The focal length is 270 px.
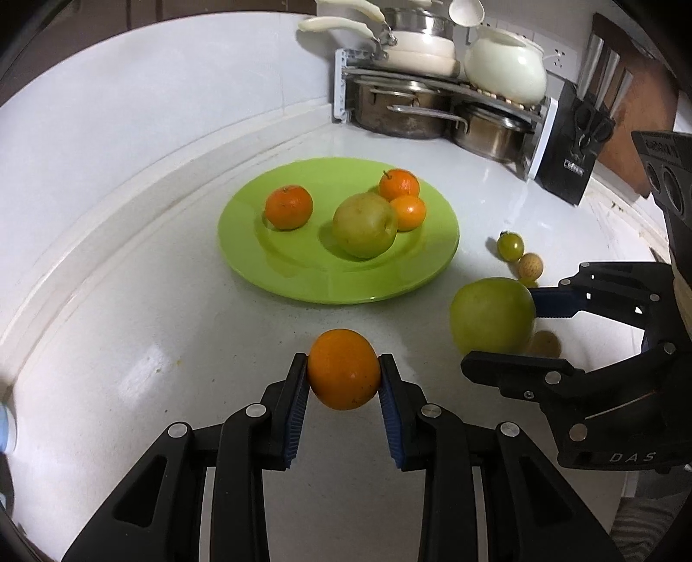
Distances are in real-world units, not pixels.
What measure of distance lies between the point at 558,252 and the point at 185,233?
427mm

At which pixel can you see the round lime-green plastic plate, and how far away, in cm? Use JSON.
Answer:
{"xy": [277, 277], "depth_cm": 18.1}

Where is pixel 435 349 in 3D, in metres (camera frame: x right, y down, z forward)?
(0.062, 0.038, 0.166)

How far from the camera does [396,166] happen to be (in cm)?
34.1

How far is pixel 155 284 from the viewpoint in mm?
197

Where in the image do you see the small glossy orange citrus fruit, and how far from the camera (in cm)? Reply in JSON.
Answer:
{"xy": [344, 368], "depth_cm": 10.0}

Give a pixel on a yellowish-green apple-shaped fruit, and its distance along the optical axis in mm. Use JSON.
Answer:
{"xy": [364, 225], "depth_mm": 178}

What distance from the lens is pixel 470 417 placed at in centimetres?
13.5

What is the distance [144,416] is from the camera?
0.125m

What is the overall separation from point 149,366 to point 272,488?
0.120 metres

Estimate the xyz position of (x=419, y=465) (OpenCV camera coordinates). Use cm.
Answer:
(2.3, 5.2, 6.5)

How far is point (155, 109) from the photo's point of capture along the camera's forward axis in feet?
0.639

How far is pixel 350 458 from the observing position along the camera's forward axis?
12.3cm

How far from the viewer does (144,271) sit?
0.679ft

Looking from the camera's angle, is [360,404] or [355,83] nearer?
[360,404]

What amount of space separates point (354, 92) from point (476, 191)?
1.061 feet

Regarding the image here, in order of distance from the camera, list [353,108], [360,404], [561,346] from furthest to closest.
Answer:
[353,108] > [561,346] > [360,404]

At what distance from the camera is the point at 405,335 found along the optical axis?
0.173m

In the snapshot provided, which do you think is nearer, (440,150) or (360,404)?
(360,404)

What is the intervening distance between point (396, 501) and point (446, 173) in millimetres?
388
